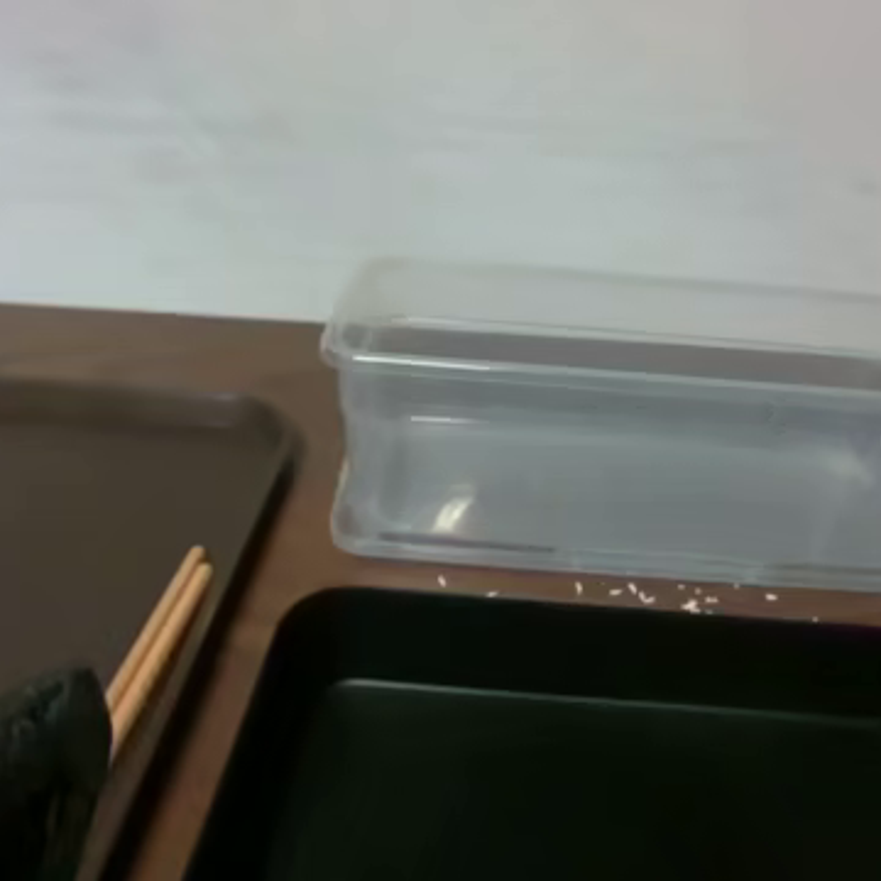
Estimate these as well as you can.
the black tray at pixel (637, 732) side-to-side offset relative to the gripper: Right: 0.057 metres.
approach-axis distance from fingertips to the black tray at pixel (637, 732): 0.154 metres.
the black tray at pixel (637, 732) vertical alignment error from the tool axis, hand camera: Down: 0.154 metres.
